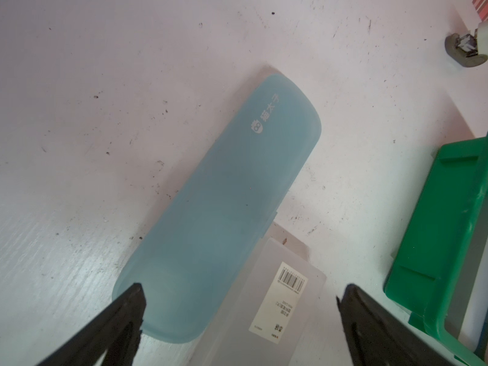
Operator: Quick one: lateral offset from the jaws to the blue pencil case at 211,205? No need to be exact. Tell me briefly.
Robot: Around 1 inch left.
